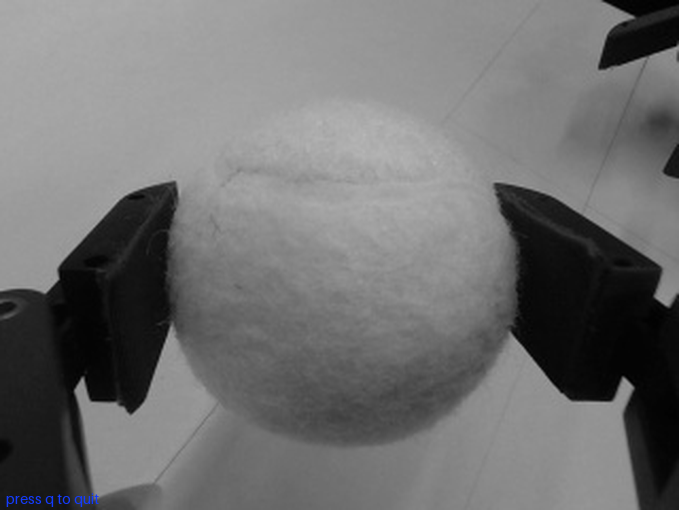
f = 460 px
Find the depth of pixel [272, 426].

71 millimetres.

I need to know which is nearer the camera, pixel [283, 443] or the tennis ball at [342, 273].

The tennis ball at [342, 273].

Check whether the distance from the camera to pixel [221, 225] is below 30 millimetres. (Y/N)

N.

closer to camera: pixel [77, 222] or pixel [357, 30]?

Pixel [77, 222].

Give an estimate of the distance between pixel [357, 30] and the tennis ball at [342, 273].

281 millimetres.

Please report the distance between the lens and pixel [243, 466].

152 millimetres.

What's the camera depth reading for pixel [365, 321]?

61 millimetres.

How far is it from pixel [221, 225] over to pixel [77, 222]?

147 millimetres.

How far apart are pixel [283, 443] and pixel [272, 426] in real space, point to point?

97 millimetres.

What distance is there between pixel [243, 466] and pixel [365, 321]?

116 millimetres.

